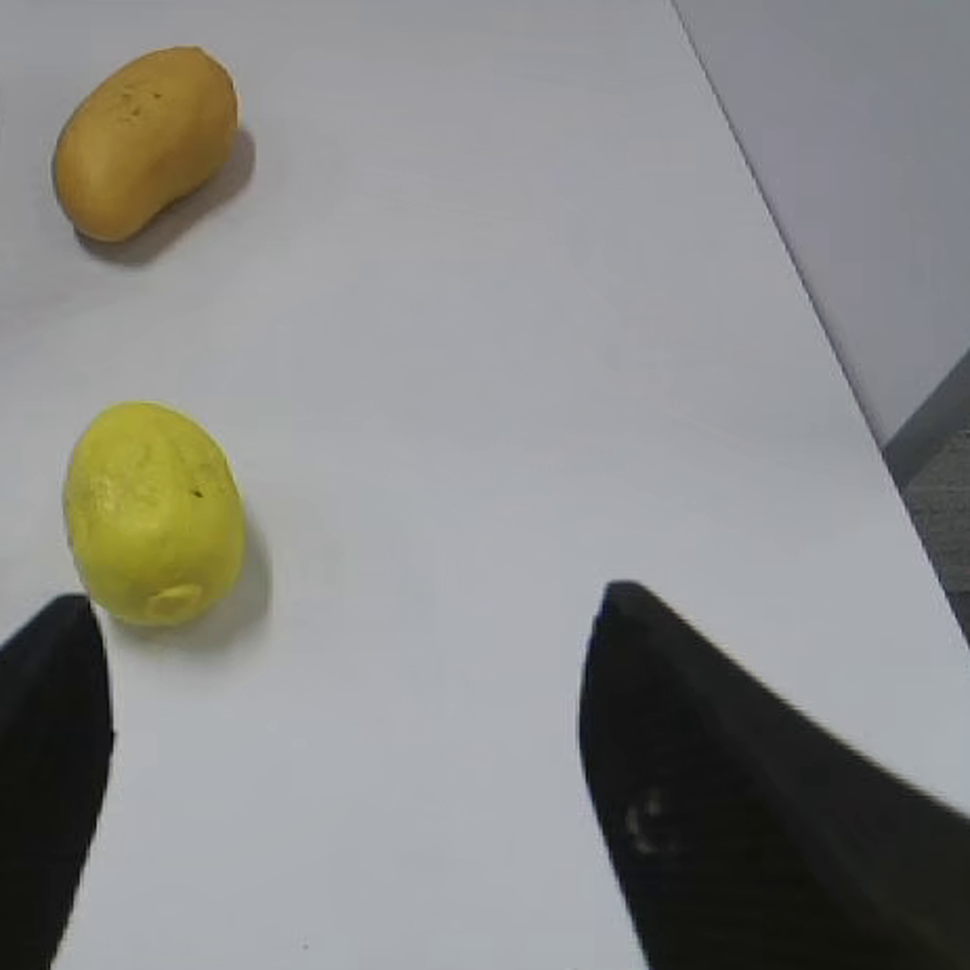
[request] Looking at the orange-yellow mango @ (x=145, y=143), how wide is it?
[reply] Maybe 6.4 cm.
